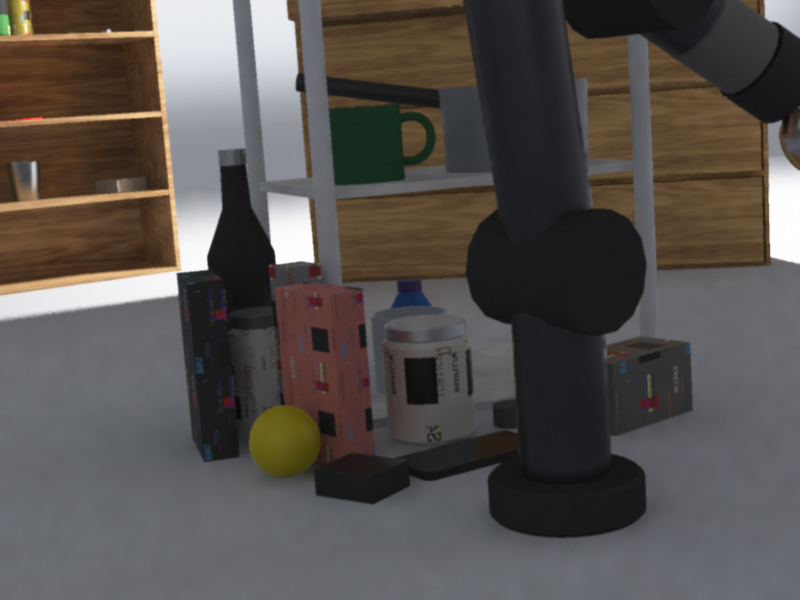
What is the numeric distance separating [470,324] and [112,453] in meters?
0.736

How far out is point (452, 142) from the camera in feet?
4.626

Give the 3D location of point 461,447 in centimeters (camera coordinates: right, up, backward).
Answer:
(5.9, -14.1, -119.7)

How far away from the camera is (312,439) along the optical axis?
1149 millimetres

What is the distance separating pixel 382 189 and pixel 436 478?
327 mm

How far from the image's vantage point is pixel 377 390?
1444 millimetres

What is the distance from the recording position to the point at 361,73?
2.372 m

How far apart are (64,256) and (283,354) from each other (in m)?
1.814

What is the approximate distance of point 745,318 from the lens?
5.875 ft

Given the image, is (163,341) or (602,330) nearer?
(602,330)

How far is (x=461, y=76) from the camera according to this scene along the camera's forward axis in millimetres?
2332

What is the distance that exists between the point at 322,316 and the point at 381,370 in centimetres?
28.2

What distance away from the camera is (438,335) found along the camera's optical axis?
4.008ft

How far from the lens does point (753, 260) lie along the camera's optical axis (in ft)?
7.460

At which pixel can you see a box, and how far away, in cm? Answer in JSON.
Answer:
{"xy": [362, 478], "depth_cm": 107.1}

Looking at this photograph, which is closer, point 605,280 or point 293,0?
point 605,280

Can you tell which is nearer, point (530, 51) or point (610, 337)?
point (530, 51)

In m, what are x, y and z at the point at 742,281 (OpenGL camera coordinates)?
(0.582, 0.031, -2.124)
